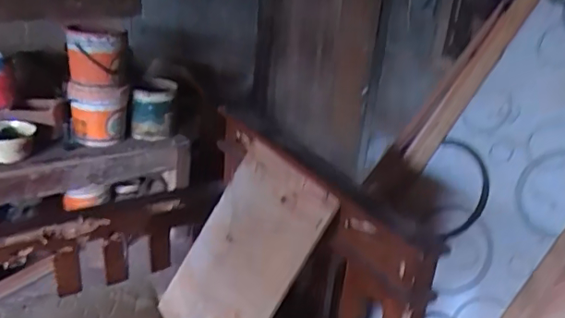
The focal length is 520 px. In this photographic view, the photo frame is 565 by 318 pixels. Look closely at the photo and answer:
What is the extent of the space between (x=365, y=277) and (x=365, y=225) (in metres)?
0.106

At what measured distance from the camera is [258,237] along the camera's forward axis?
1006mm

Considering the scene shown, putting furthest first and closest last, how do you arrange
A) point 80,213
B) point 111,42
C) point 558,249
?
point 111,42 > point 80,213 > point 558,249

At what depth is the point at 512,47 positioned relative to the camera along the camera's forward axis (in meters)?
1.185

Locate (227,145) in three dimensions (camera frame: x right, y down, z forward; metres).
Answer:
(-0.127, -0.031, 1.202)

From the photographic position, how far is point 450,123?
1154 millimetres

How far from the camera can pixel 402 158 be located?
4.082 feet

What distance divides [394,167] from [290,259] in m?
0.462

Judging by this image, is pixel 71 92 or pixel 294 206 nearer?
pixel 294 206

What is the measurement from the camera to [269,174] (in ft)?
3.365

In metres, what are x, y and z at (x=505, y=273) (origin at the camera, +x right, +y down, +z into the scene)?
(0.428, 0.219, 0.991)

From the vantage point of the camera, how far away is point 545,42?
113.3 cm

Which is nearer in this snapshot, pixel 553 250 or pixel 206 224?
pixel 553 250

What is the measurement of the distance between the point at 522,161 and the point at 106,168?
49.01 inches

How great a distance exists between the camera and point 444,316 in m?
1.055

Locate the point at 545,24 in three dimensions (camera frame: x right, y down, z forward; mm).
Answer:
(597, -305, 1161)

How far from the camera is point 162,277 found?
1.161 metres

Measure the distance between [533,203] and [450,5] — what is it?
39.55 inches

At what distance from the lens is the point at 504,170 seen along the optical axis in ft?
3.504

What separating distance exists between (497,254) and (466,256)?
0.059 metres

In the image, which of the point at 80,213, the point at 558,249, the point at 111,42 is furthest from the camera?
the point at 111,42

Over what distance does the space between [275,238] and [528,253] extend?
48.0 centimetres

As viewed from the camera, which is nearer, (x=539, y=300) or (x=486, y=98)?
(x=539, y=300)
